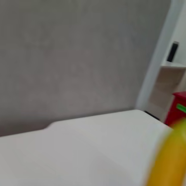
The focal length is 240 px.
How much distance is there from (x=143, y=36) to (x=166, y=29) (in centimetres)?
11.7

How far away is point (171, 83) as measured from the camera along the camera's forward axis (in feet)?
7.58

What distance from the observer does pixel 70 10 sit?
0.51m

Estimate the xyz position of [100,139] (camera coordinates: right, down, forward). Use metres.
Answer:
(0.020, 0.118, 0.602)

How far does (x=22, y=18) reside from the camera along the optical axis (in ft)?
1.44

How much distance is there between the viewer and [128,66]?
2.449 ft

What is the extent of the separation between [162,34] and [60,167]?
1.805 ft

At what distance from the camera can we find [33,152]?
0.48m

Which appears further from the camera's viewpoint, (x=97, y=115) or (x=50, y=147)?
(x=97, y=115)

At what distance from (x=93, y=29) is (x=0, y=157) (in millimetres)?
351

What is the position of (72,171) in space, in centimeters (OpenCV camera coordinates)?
(-4.0, 15.3, 46.0)

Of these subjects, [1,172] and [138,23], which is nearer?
[1,172]

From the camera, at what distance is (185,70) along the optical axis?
7.362 feet

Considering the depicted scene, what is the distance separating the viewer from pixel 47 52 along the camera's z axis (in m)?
0.51

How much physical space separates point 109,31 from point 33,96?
0.25 m

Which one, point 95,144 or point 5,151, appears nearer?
point 5,151

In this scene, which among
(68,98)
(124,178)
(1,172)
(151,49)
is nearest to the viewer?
(1,172)

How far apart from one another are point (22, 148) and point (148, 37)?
0.50 metres

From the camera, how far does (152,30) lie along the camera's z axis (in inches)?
28.99

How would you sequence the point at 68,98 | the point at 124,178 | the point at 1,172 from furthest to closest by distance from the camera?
the point at 68,98, the point at 124,178, the point at 1,172

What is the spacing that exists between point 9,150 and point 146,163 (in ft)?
1.03

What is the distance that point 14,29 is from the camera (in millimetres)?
439

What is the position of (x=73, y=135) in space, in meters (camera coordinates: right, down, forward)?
(-0.047, 0.104, 0.577)
